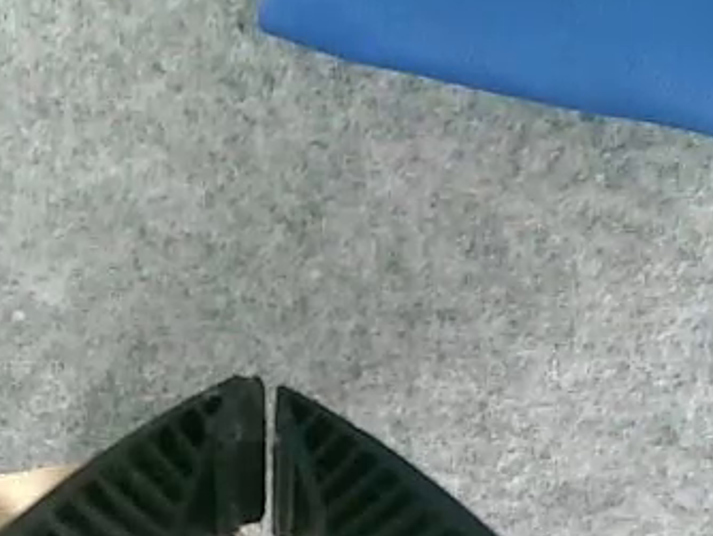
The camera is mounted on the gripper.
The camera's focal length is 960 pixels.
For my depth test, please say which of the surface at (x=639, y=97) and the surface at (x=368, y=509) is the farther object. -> The surface at (x=639, y=97).
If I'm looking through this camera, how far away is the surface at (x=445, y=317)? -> 229 mm.
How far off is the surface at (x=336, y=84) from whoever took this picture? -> 205 mm.
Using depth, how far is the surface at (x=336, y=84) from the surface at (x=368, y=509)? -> 118 mm.
